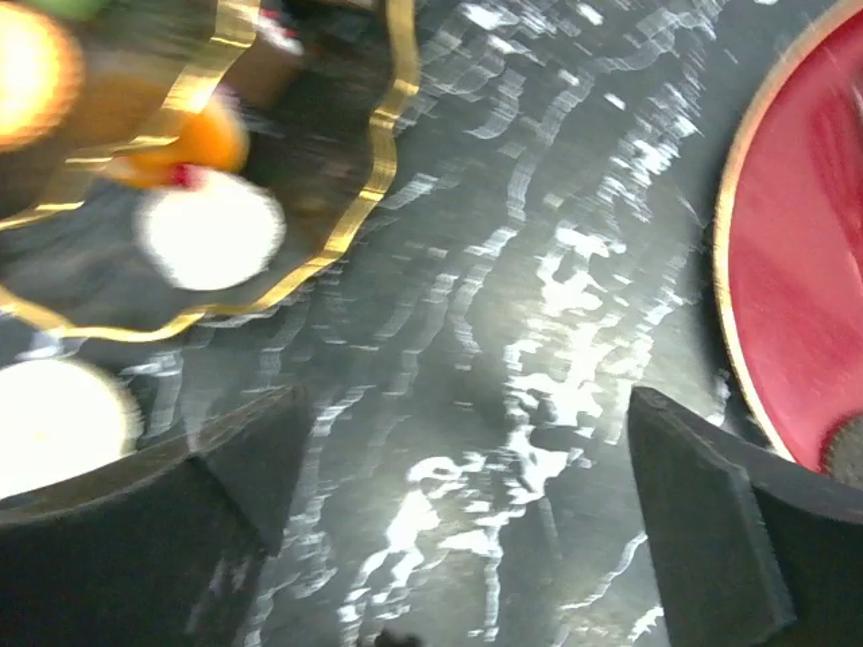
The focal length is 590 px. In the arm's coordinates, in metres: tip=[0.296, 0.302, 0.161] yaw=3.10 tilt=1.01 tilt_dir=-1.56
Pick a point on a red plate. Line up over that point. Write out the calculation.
Red plate: pixel (817, 333)
Going straight down, the gripper lands at: (499, 402)
Offset right in the image ≈ 0.155 m
Offset up in the image ≈ 0.032 m
Image right, in the arm's axes = (cos(yaw), sin(yaw)) = (cos(3.10), sin(3.10)) = (-0.999, 0.042)
Image up, in the arm's axes = (-sin(yaw), cos(yaw)) = (-0.042, -0.999)
Move = offset right · image right + offset up · image up = 0.155 · (-0.999, 0.042) + 0.032 · (-0.042, -0.999) = (-0.156, -0.025) m
New position = tip + move = (0.296, 0.302) + (-0.156, -0.025) = (0.140, 0.277) m
Distance to move = √((-0.156)² + (-0.025)²) = 0.158 m
Lined up before moving (within 0.02 m)? 0.158 ≥ 0.02, so no
